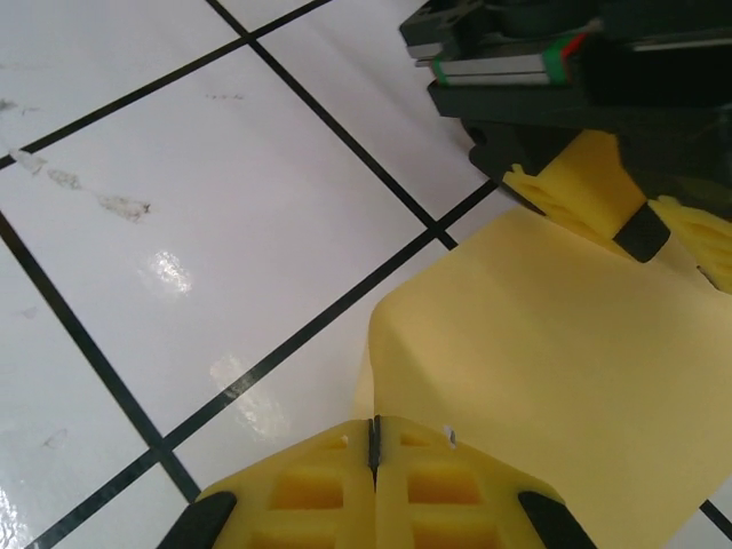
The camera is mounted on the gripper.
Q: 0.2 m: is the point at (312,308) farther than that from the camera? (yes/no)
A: No.
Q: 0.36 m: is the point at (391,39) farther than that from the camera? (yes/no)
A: No.
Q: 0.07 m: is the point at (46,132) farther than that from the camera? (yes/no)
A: Yes.
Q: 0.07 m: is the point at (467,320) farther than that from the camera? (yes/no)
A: Yes.
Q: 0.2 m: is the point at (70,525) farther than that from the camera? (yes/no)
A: No.
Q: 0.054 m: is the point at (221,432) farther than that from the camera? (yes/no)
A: Yes.
